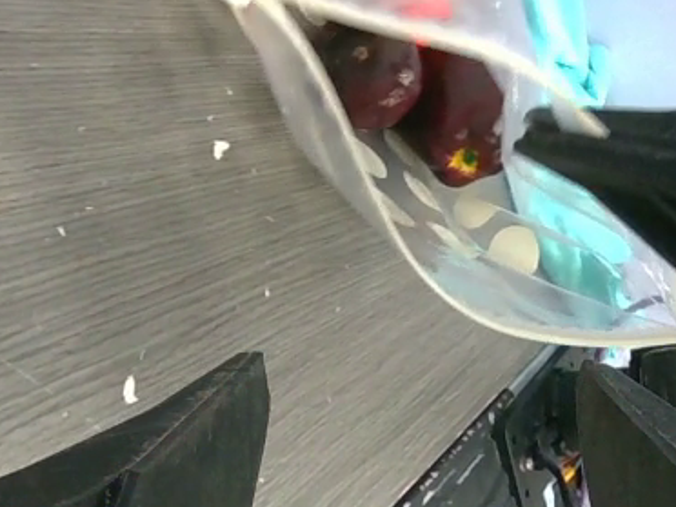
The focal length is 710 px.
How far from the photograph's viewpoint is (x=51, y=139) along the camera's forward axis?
24.4 centimetres

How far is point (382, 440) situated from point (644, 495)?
275 mm

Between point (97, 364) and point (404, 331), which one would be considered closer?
point (97, 364)

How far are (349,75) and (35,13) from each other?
143 millimetres

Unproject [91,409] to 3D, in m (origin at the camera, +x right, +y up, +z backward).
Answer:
(-0.078, -0.051, -0.238)

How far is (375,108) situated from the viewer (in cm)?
34.7

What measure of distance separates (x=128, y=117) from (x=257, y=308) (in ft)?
0.297

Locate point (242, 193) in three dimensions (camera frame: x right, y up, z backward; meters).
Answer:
(-0.039, 0.025, -0.311)

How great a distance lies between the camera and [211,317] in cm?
28.5

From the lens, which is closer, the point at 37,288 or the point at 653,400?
the point at 653,400

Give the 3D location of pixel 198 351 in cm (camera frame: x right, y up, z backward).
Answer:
(-5.2, -3.7, -27.8)

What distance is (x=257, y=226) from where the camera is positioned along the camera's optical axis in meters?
0.315

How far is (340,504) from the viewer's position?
1.077 ft

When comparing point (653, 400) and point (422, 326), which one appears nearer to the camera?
point (653, 400)

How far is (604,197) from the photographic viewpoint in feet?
0.706

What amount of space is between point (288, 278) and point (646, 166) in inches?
6.95

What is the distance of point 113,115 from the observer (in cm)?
26.5

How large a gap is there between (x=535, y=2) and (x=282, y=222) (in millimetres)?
375

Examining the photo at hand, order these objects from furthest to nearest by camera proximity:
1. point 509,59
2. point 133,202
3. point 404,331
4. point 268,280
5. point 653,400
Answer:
point 404,331 > point 268,280 > point 133,202 > point 509,59 > point 653,400

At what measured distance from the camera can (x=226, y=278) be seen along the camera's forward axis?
295mm

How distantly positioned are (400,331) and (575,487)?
250mm

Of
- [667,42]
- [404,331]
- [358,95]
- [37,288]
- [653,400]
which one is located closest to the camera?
[653,400]

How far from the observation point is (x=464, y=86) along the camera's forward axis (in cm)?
35.4
